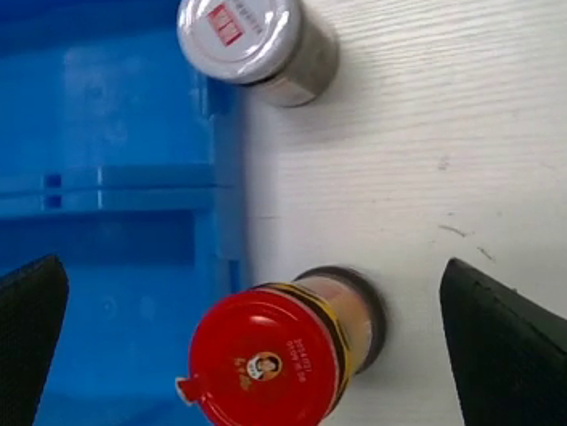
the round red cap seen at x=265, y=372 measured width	64 mm
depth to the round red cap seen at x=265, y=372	259 mm
